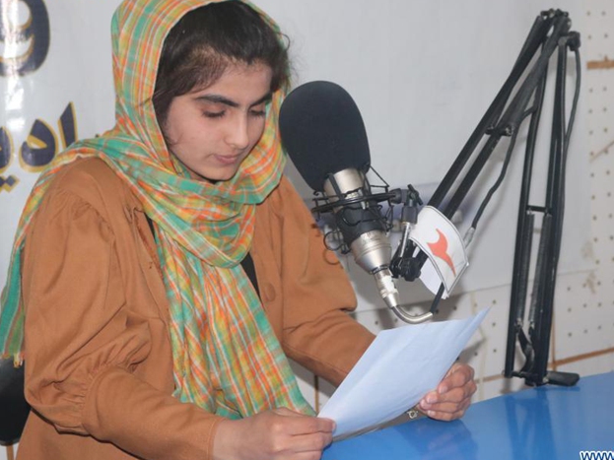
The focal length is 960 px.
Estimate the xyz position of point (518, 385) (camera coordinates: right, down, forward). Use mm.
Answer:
(592, 435, 2677)

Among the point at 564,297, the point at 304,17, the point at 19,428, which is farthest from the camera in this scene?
the point at 564,297

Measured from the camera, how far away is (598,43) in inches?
103

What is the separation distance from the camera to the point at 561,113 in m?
1.31

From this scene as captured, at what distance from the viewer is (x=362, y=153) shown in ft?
3.84

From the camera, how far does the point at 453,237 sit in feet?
3.68

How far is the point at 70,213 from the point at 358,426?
0.50m

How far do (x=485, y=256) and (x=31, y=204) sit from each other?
138 centimetres

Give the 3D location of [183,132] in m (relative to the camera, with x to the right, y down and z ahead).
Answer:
(-0.19, -0.15, 1.44)

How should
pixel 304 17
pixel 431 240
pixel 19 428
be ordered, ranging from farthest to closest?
pixel 304 17 → pixel 19 428 → pixel 431 240

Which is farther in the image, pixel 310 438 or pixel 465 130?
pixel 465 130

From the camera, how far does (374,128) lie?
2.26m

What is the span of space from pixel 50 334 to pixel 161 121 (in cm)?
38

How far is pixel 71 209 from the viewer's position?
135 centimetres

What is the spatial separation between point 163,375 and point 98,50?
77 centimetres

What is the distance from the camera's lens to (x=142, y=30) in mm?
1431

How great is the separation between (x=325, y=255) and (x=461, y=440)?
0.52m

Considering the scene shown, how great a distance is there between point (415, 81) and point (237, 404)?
107 cm

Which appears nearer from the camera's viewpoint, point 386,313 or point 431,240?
point 431,240

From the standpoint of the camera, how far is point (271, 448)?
3.77 feet

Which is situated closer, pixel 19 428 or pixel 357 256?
pixel 357 256

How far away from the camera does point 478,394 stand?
2589mm

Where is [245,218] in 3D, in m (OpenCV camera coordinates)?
(-0.10, -0.02, 1.61)
